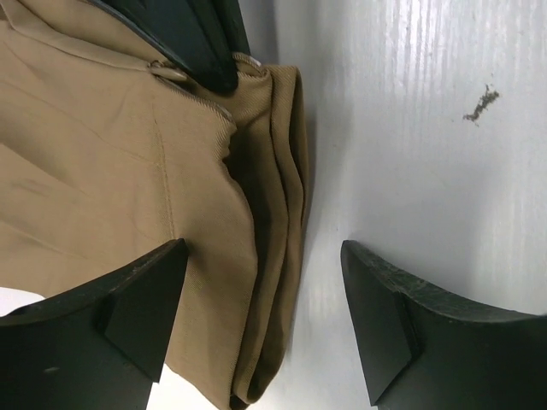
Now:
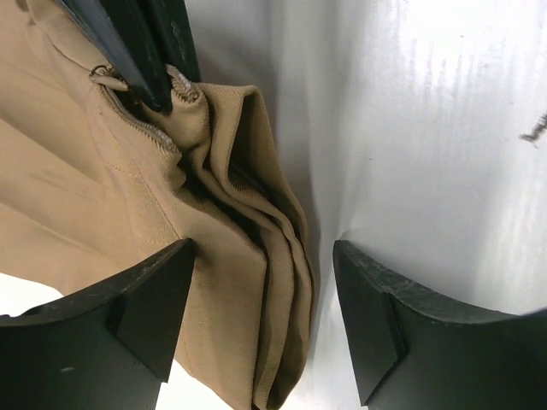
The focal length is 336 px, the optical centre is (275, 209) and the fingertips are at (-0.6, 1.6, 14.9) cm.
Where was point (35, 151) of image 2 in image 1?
[16, 163]
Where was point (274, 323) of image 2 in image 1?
[261, 315]
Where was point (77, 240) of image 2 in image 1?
[59, 246]
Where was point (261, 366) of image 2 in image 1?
[244, 357]
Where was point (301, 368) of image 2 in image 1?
[280, 360]
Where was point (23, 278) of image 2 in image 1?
[5, 287]
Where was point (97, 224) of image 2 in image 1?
[77, 229]
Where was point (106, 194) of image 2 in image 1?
[82, 199]
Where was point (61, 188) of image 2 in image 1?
[44, 197]
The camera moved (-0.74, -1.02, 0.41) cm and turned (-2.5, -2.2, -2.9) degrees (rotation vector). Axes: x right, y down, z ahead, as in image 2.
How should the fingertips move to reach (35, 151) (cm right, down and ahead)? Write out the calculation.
Same point in image 1: (16, 163)
Lens distortion: small
Without the rotation = (16, 163) rotated by (2.5, 2.2, 2.9) degrees = (37, 137)
Parallax in y = 137 − 151 = -14 px
Pixels from centre = 137 − 209 = -72 px
Depth = (focal length × move down − pixels from centre × move ahead) ÷ parallax = (336 × (-1.02) − (-72) × 0.41) ÷ (-14) = (-342.72 − (-29.52)) ÷ (-14) = -313.2 ÷ (-14) = 22.4 cm
Right of the camera ≈ -16.3 cm
Down from the camera ≈ -3.9 cm
From the fingertips = (right, down, depth) − fingertips = (-16.3, -3.9, 22.4) − (-0.6, 1.6, 14.9) = (-15.7, -5.5, 7.5) cm
Between the fingers? no
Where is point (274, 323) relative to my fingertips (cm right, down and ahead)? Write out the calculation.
Same point in image 1: (261, 315)
Lens distortion: small
Without the rotation = (261, 315) rotated by (2.5, 2.2, 2.9) degrees = (269, 298)
Parallax in y = 298 − 323 = -25 px
Pixels from centre = 298 − 209 = 89 px
Depth = (focal length × move down − pixels from centre × move ahead) ÷ parallax = (336 × (-1.02) − 89 × 0.41) ÷ (-25) = (-342.72 − 36.49) ÷ (-25) = -379.21 ÷ (-25) = 15.2 cm
Right of the camera = (x − centre x) × depth ÷ focal length = (274 − 275) × 15.2 ÷ 336 = 0.0 cm
Down from the camera = (y − centre y) × depth ÷ focal length = (323 − 209) × 15.2 ÷ 336 = 5.2 cm
From the fingertips = (right, down, depth) − fingertips = (0.0, 5.2, 15.2) − (-0.6, 1.6, 14.9) = (0.6, 3.6, 0.3) cm
Between the fingers? no
